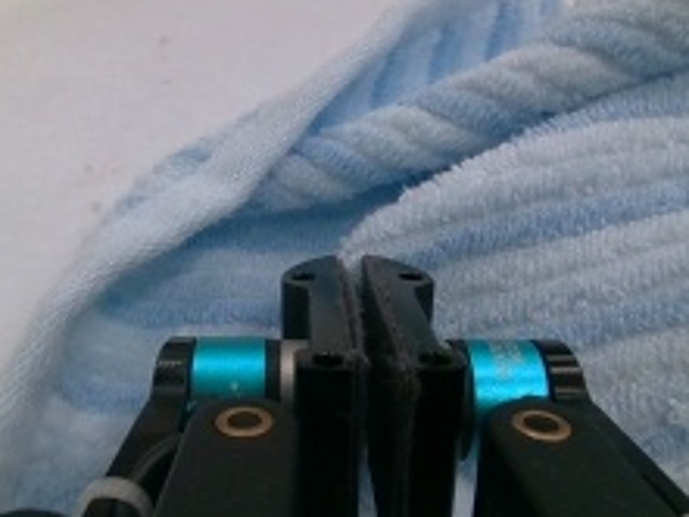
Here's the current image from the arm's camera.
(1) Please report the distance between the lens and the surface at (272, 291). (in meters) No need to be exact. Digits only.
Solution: 0.13
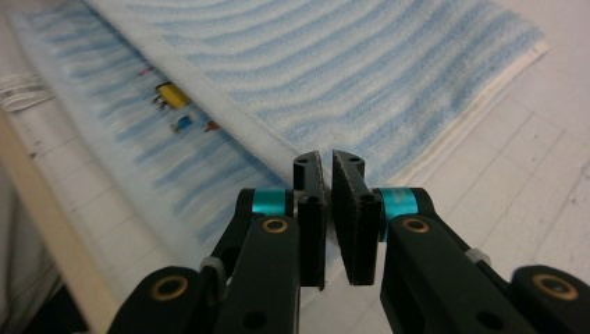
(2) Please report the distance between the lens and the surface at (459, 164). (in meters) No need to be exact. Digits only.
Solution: 0.17
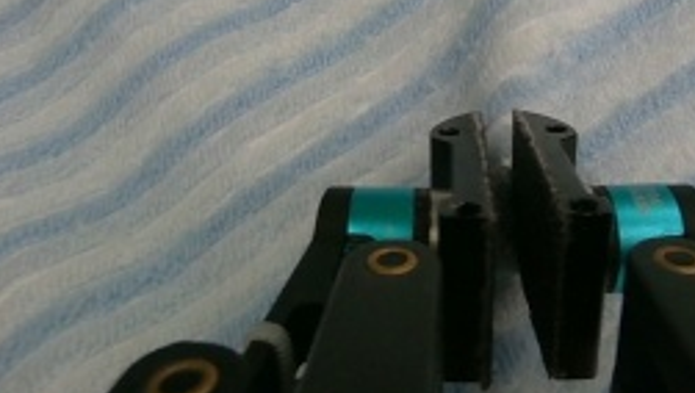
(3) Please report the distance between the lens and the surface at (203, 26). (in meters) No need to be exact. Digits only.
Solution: 0.17
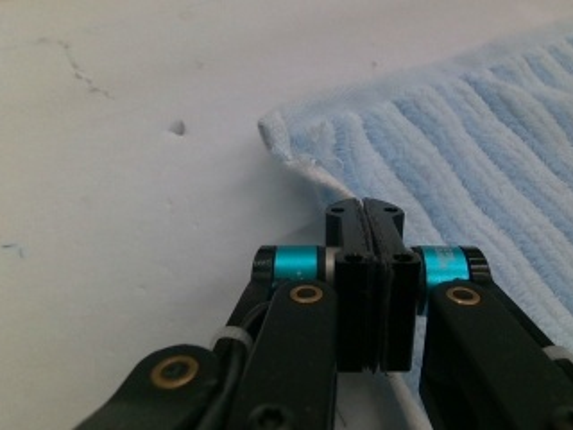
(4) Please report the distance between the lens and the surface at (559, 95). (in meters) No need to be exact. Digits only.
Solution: 0.16
